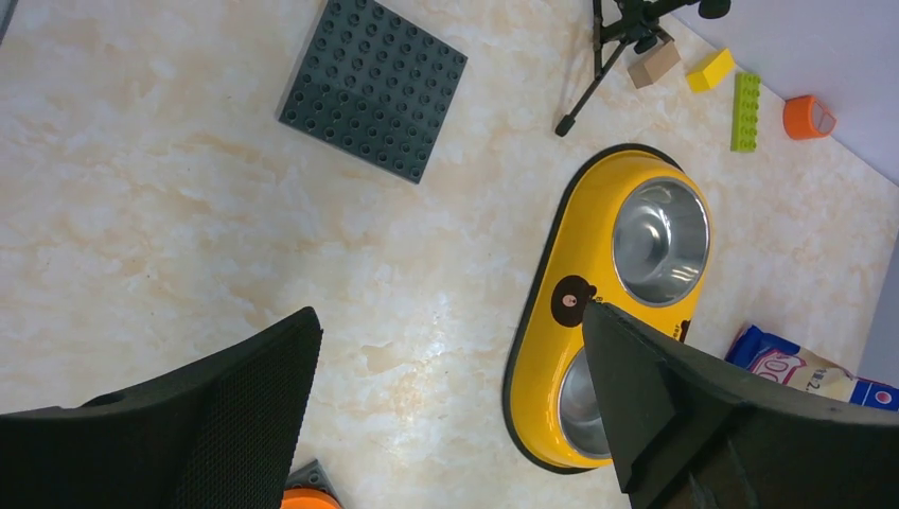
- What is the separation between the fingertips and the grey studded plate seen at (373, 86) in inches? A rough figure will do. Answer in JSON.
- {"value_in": 12}
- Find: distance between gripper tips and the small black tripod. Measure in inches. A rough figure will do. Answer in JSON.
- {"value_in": 16}
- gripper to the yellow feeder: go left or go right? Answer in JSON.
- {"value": "right"}
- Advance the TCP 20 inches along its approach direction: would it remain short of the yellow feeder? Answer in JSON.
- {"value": false}
